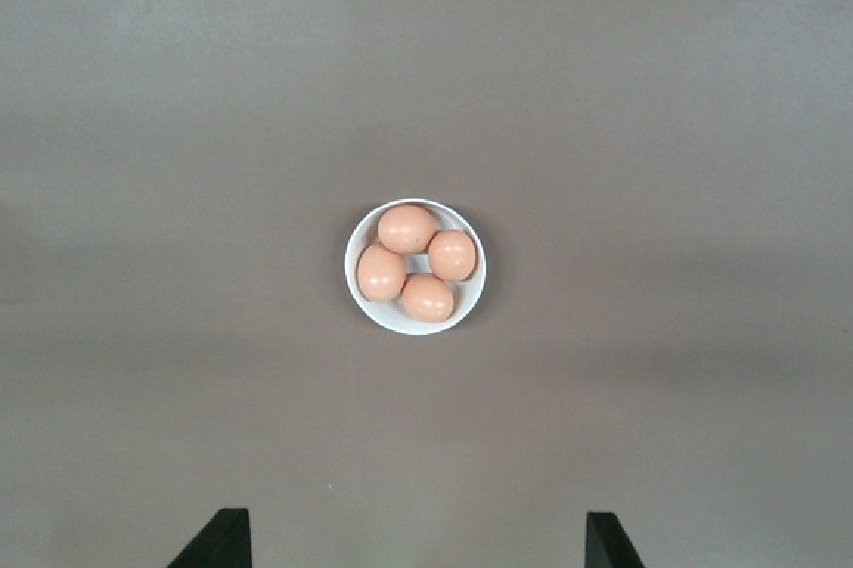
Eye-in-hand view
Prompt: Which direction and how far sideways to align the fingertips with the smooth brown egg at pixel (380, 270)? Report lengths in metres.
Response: Left by 0.055 metres

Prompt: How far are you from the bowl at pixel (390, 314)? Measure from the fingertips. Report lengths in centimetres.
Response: Roughly 35.3 centimetres

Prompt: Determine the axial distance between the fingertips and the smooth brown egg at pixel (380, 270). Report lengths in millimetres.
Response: Roughly 334 millimetres

